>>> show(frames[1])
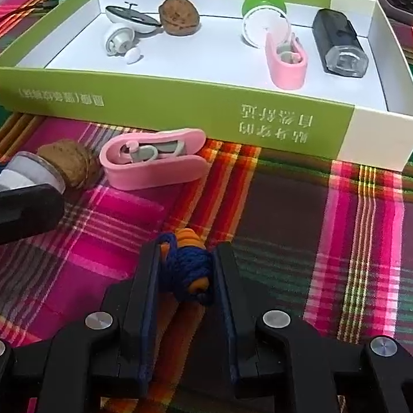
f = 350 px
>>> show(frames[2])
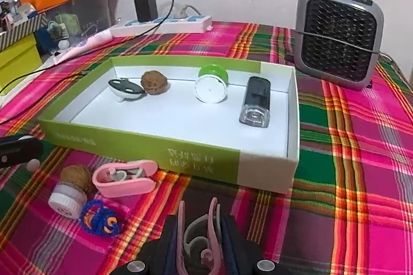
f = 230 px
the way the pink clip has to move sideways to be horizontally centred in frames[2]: right.
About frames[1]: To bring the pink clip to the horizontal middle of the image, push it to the right.
